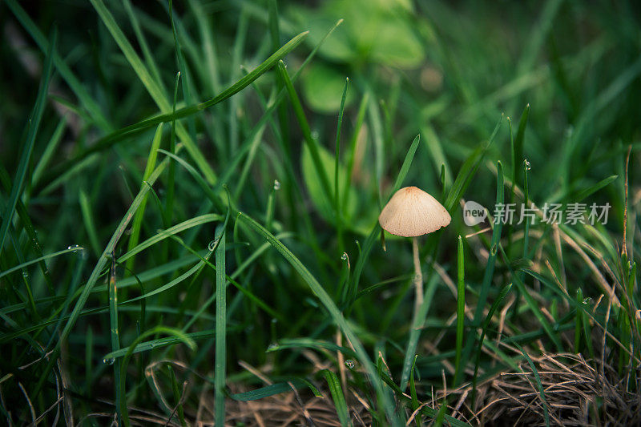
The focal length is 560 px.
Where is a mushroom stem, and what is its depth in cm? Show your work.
Pixel: (417, 277)
Edge pixels: (415, 237), (417, 314)
Apparent size = √((417 - 415)² + (314 - 237)²) = 77 px
Real size ≈ 2.4 cm
Distance = focal length × real size / apparent size = 560 × 2.4 / 77 = 17.5 cm
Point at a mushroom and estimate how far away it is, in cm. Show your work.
Pixel: (413, 223)
Edge pixels: (410, 187), (417, 313)
Apparent size = √((417 - 410)² + (313 - 187)²) = 126 px
Real size ≈ 3.5 cm
Distance = focal length × real size / apparent size = 560 × 3.5 / 126 = 15.6 cm
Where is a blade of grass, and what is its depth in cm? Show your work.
Pixel: (331, 312)
Edge pixels: (244, 214), (397, 422)
Apparent size = √((397 - 244)² + (422 - 214)²) = 258 px
Real size ≈ 6.9 cm
Distance = focal length × real size / apparent size = 560 × 6.9 / 258 = 15.0 cm
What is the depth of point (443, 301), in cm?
20.1
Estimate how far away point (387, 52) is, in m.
0.235
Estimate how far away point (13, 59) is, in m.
0.234
